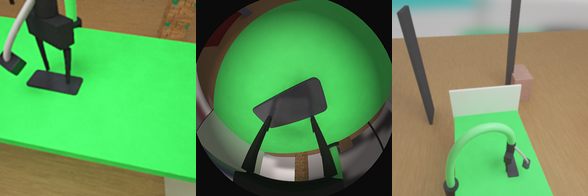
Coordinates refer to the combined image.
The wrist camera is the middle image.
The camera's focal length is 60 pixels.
If you stretched a string from the phone located at (293, 104) straight to the spot at pixel (268, 64), how long would it be in millimeters?
Answer: A straight line from the phone located at (293, 104) to the spot at pixel (268, 64) would be 78 mm long.
Compare the phone located at (293, 104) with the spot at pixel (268, 64): which one is closer to the camera?
Answer: Of the spot at pixel (268, 64) and the phone located at (293, 104), the one nearer the lens is the spot at pixel (268, 64).
Give me the range from the camera to the spot at pixel (280, 40). [millimeters]
Answer: Looking through the camera, the spot at pixel (280, 40) is about 66 mm away.
Between the spot at pixel (324, 42) and the spot at pixel (287, 150), which is nearer the lens?
Answer: When the spot at pixel (287, 150) and the spot at pixel (324, 42) are compared by distance to the camera, the closer is the spot at pixel (324, 42).
Judging from the image, how far is the spot at pixel (287, 150) from the spot at pixel (358, 69) in millimeters?
Answer: distance from the spot at pixel (287, 150) to the spot at pixel (358, 69) is roughly 462 mm
In this picture, how far from the camera is the spot at pixel (252, 51) in millimeters?
Answer: From the lens, the spot at pixel (252, 51) is about 71 mm away.
